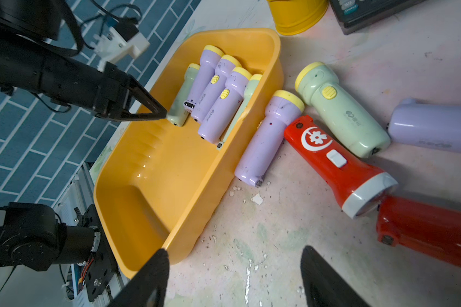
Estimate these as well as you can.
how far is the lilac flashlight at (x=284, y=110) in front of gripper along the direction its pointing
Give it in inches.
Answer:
6.5 inches
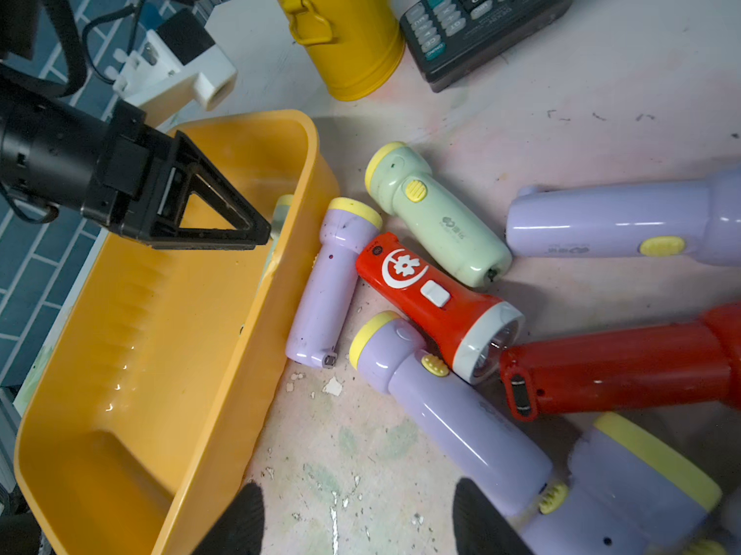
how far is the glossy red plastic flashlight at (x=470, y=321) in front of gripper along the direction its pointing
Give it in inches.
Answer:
3.8 inches
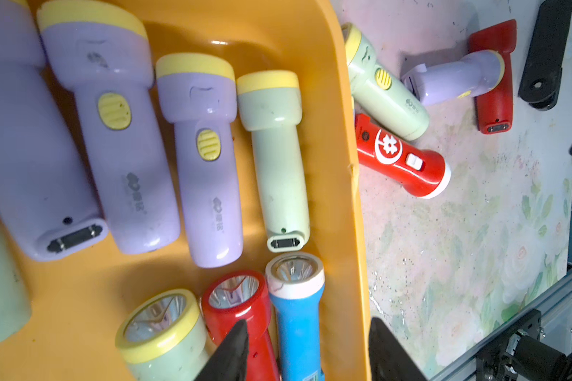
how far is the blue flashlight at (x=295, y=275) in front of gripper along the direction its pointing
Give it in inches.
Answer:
2.9 inches
